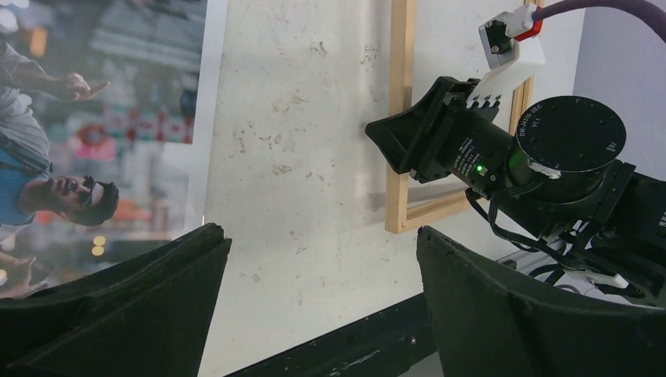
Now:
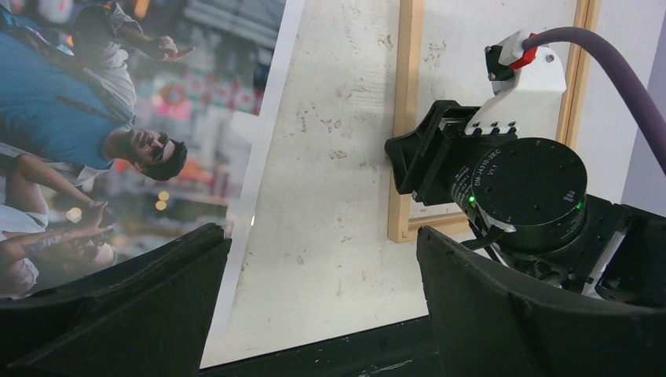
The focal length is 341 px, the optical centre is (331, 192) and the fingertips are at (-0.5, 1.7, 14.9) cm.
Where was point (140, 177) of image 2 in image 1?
[70, 226]
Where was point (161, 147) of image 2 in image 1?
[88, 191]
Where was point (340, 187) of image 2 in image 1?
[289, 201]
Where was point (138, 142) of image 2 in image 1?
[60, 190]
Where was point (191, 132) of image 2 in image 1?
[120, 171]
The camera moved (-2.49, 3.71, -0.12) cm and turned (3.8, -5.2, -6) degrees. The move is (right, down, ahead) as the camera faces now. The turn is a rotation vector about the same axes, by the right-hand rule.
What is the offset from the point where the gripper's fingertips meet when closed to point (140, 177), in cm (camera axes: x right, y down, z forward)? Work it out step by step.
Same point in image 1: (70, 226)
Lens distortion: small
Corrected for the turn = (70, 226) rotated by (-3.8, 5.2, 6) degrees = (112, 222)
Parallax in y = 222 − 177 = 45 px
Pixels from centre = 222 − 192 = 30 px
Depth = (focal length × move down − pixels from centre × move ahead) ÷ parallax = (341 × 3.71 − 30 × (-0.12)) ÷ 45 = (1265.11 − (-3.6)) ÷ 45 = 1268.71 ÷ 45 = 28.2 cm
Right of the camera = (x − centre x) × depth ÷ focal length = (140 − 331) × 28.2 ÷ 341 = -15.8 cm
Down from the camera = (y − centre y) × depth ÷ focal length = (177 − 192) × 28.2 ÷ 341 = -1.2 cm
Offset = (right, down, depth) − fingertips = (-15.8, -1.2, 28.2) − (-0.5, 1.7, 14.9) = (-15.3, -2.9, 13.3) cm
Would closing now pinch that exact spot? no
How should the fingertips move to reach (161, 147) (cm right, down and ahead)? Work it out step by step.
Same point in image 1: (88, 191)
Lens distortion: small
Corrected for the turn = (88, 191) rotated by (-3.8, 5.2, 6) degrees = (132, 191)
Parallax in y = 191 − 147 = 44 px
Pixels from centre = 191 − 192 = -1 px
Depth = (focal length × move down − pixels from centre × move ahead) ÷ parallax = (341 × 3.71 − (-1) × (-0.12)) ÷ 44 = (1265.11 − 0.12) ÷ 44 = 1264.99 ÷ 44 = 28.7 cm
Right of the camera = (x − centre x) × depth ÷ focal length = (161 − 331) × 28.7 ÷ 341 = -14.3 cm
Down from the camera = (y − centre y) × depth ÷ focal length = (147 − 192) × 28.7 ÷ 341 = -3.8 cm
Offset = (right, down, depth) − fingertips = (-14.3, -3.8, 28.7) − (-0.5, 1.7, 14.9) = (-13.8, -5.5, 13.8) cm
Would closing now pinch that exact spot? no
